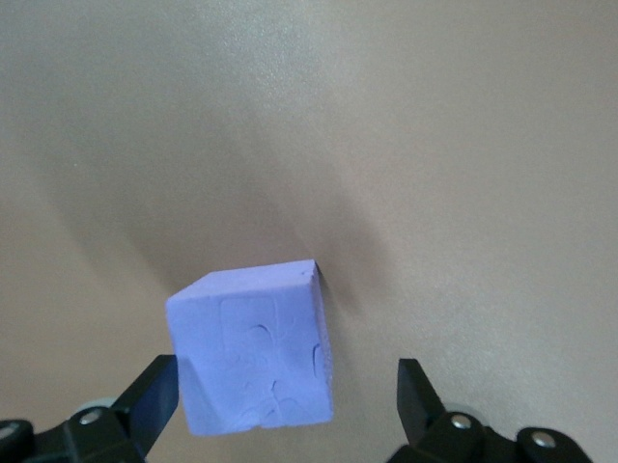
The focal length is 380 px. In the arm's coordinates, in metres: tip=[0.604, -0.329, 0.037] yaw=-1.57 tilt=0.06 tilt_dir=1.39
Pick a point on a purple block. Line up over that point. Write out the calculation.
Purple block: pixel (253, 351)
Where the gripper would land: (288, 377)
Offset right in the image ≈ -0.008 m
Offset up in the image ≈ 0.023 m
Image right, in the arm's axes = (cos(yaw), sin(yaw)) = (cos(-1.57), sin(-1.57)) = (0.001, -1.000)
Image up, in the arm's axes = (-sin(yaw), cos(yaw)) = (1.000, 0.001)
Move = offset right × image right + offset up × image up = -0.008 × (0.001, -1.000) + 0.023 × (1.000, 0.001) = (0.023, 0.008) m
Goal = tip + move = (0.604, -0.329) + (0.023, 0.008) = (0.627, -0.321) m
Distance to move = √(0.023² + 0.008²) = 0.024 m
Already lined up (within 0.02 m)? 0.024 ≥ 0.02, so no
